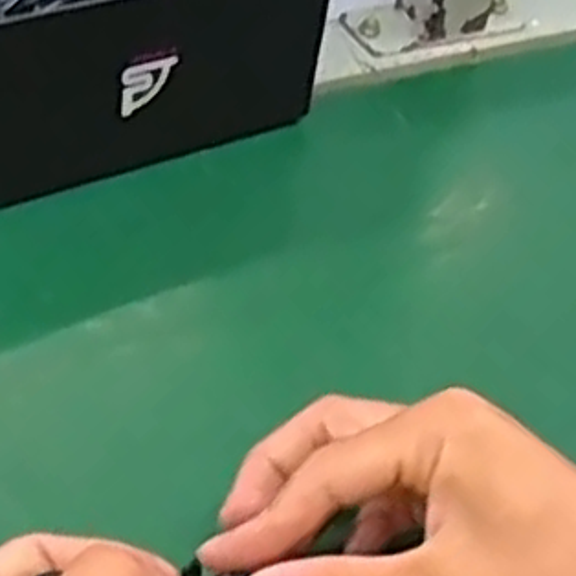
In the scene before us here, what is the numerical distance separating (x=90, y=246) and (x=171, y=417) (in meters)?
0.155

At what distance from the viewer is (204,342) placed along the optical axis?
0.701 m

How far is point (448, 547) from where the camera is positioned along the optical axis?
0.317 m

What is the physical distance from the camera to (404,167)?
0.686 meters

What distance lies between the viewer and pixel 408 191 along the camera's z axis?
27.70 inches

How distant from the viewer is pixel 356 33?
61.6cm

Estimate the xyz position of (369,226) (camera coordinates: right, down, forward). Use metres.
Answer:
(0.049, -0.038, 0.703)

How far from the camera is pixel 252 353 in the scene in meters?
0.717

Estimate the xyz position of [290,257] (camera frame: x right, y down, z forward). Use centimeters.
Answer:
(0.1, -1.8, 69.3)

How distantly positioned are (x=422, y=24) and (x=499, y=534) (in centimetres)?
36.7

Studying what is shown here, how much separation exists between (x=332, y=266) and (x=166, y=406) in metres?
0.133

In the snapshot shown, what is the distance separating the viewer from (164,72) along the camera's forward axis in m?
0.484

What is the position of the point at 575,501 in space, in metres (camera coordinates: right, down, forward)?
(0.076, 0.057, 0.314)

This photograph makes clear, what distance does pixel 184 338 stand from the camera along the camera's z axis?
69.3 cm

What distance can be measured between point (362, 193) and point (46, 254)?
0.665 feet

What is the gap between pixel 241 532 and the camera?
339 mm
